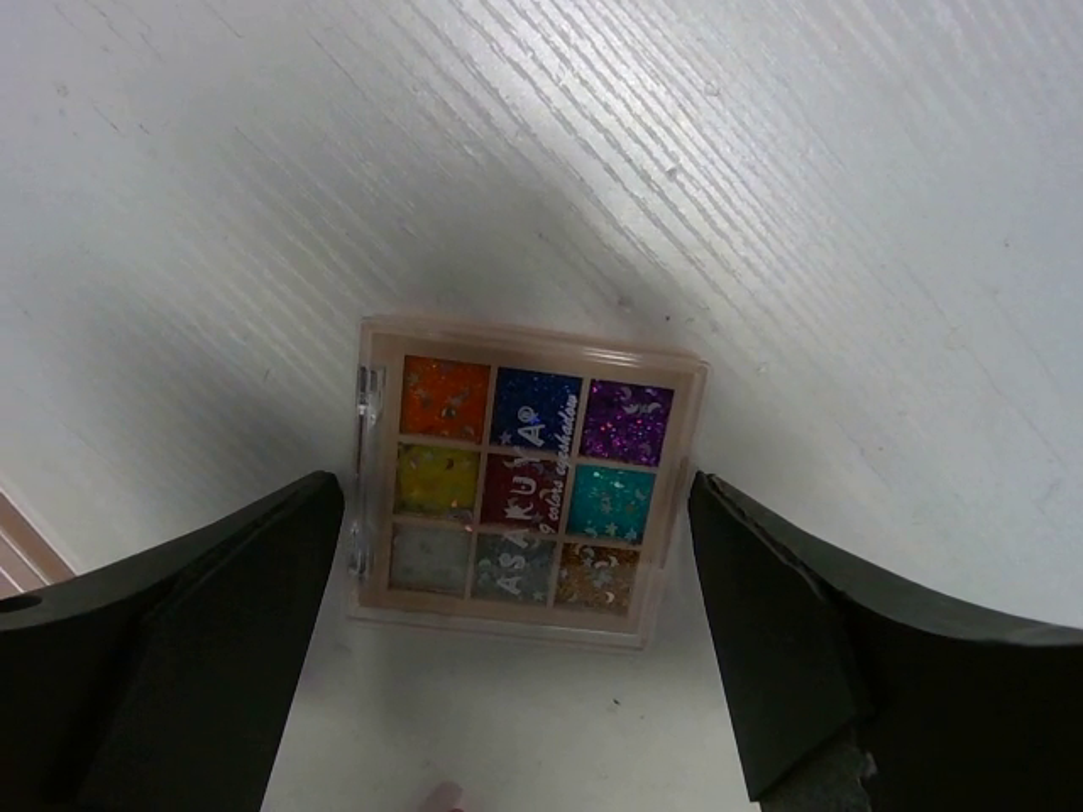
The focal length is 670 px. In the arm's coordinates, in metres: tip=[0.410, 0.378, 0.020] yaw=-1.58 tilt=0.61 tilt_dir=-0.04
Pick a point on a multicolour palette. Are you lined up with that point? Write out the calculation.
Multicolour palette: at (522, 481)
Spot straight below the gripper: (514, 489)
Offset right in the image ≈ 0.002 m
Offset up in the image ≈ 0.002 m
Image right, in the arm's axes = (cos(yaw), sin(yaw)) = (cos(-1.58), sin(-1.58)) = (-0.009, -1.000)
Image up, in the arm's axes = (-sin(yaw), cos(yaw)) = (1.000, -0.009)
Move = offset right × image right + offset up × image up = 0.002 × (-0.009, -1.000) + 0.002 × (1.000, -0.009) = (0.002, -0.002) m
Target = tip + move = (0.410, 0.378) + (0.002, -0.002) = (0.412, 0.376) m
Distance to move = √(0.002² + (-0.002)²) = 0.003 m
Lined up (within 0.02 m)? 0.003 < 0.02, so yes
